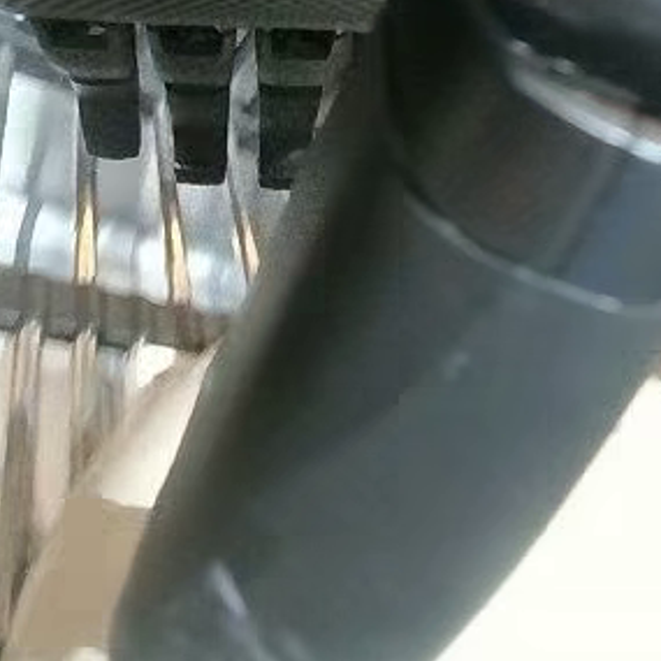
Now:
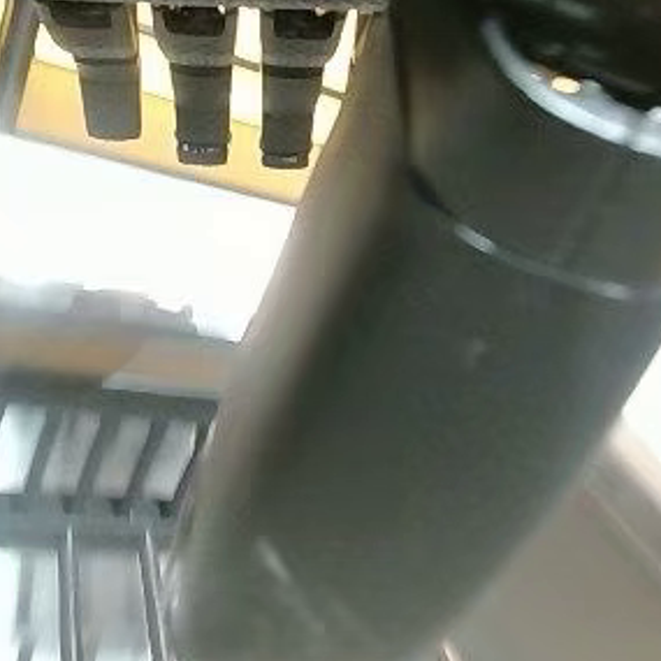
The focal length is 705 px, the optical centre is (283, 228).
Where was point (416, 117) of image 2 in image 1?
on the gripper
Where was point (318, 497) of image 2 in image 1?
on the gripper
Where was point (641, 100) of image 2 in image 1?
on the gripper
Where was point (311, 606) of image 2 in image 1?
on the gripper
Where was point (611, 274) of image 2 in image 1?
on the gripper
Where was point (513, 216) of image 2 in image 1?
on the gripper
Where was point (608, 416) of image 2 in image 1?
on the gripper
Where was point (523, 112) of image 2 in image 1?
on the gripper
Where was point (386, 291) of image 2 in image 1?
on the gripper
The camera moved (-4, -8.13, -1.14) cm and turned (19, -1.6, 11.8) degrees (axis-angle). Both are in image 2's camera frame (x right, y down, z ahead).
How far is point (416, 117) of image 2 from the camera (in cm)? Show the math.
Match in image 1: it moves with the camera, so can't triangulate
Depth by eye ≈ 5.3 cm
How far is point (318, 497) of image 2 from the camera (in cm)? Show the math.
Match in image 1: it moves with the camera, so can't triangulate
Depth by eye ≈ 6.7 cm
